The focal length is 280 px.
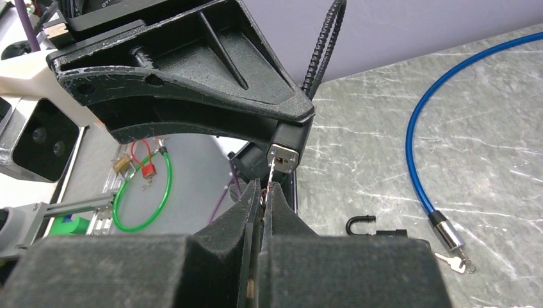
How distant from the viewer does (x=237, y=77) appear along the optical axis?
145 millimetres

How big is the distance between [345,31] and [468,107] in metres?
0.298

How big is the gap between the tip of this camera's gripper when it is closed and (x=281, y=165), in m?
0.015

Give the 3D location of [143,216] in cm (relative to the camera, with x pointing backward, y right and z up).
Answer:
(-69.0, -33.3, -15.9)

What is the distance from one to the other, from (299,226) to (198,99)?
0.301ft

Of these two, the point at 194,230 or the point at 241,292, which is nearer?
the point at 241,292

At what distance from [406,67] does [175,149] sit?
2.055ft

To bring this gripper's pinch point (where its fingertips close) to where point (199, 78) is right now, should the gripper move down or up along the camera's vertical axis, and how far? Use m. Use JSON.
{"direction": "up", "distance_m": 0.057}

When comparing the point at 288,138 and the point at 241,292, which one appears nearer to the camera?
the point at 241,292

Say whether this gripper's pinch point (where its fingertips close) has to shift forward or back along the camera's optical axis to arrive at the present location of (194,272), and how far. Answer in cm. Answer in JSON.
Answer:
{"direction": "back", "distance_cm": 11.2}

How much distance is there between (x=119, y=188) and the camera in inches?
30.31

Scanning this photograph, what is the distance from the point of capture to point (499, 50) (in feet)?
1.861

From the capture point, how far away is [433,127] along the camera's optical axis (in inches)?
21.10

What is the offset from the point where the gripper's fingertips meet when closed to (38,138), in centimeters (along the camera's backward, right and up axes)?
(-0.7, -13.0, 2.7)

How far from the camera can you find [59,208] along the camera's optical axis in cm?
80.5

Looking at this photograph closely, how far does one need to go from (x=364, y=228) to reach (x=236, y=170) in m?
0.249

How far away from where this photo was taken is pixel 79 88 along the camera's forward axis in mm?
133

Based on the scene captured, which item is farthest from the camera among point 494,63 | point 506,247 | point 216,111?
point 494,63

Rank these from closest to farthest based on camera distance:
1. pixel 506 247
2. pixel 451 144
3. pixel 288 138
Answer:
pixel 288 138, pixel 506 247, pixel 451 144

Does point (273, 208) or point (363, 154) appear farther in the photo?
point (363, 154)

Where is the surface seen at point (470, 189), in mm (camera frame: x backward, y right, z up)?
(-456, 322, -61)

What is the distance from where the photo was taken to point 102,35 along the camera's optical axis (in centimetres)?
13.5

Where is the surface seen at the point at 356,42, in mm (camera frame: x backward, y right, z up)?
(-642, 185, 256)

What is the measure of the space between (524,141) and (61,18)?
62.0cm

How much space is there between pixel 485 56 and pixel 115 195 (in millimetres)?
950

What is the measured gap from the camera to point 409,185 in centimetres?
49.7

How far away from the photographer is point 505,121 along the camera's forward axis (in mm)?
492
